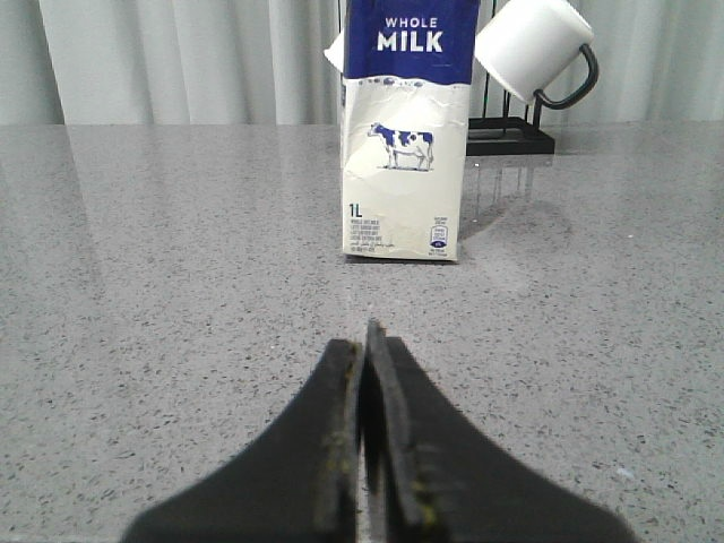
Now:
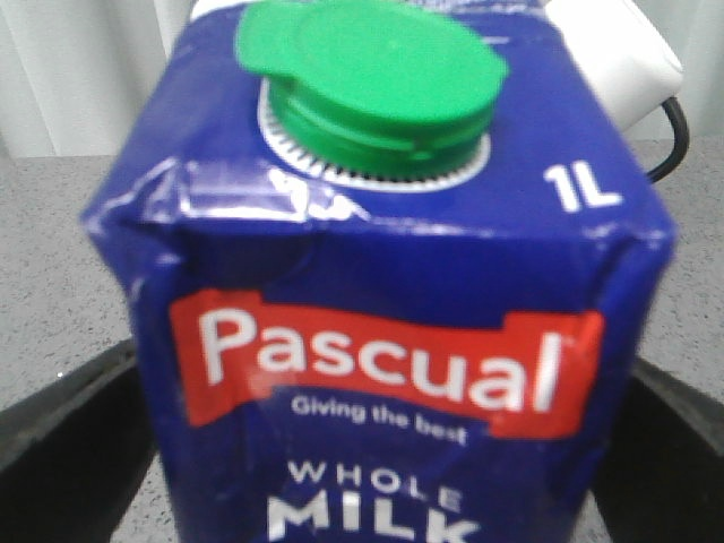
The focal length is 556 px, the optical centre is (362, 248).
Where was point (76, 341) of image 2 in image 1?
[230, 178]
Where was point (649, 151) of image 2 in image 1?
[603, 127]
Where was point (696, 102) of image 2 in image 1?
[635, 95]
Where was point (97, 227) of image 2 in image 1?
out of view
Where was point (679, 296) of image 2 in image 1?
[602, 171]
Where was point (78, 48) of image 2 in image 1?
[219, 50]
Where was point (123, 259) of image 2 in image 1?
out of view
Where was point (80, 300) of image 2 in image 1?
[228, 168]
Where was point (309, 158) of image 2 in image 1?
out of view
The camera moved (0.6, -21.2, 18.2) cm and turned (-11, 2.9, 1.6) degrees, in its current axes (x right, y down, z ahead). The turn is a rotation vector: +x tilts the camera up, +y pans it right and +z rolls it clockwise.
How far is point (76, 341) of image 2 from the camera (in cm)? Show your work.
In image 1: (230, 178)
Lens distortion: small
With the camera's turn undone = (230, 178) rotated by (11, -2.9, -1.6) degrees = (190, 68)
Shift in y = 68 - 341 = -273 px
Pixels from centre = 68 - 248 = -180 px
Depth = (focal length * move down - pixels from centre * move ahead) / shift = (556 * (-21.2) - (-180) * 18.2) / (-273) = (-11787.2 - (-3276)) / (-273) = -8511.2 / (-273) = 31.2 cm
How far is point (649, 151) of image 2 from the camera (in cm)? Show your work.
In image 1: (603, 127)
Lens distortion: small
With the camera's turn undone = (603, 127) rotated by (11, -2.9, -1.6) degrees = (579, 6)
Shift in y = 6 - 151 = -145 px
Pixels from centre = 6 - 248 = -242 px
Depth = (focal length * move down - pixels from centre * move ahead) / shift = (556 * (-21.2) - (-242) * 18.2) / (-145) = (-11787.2 - (-4404.4)) / (-145) = -7382.8 / (-145) = 50.9 cm
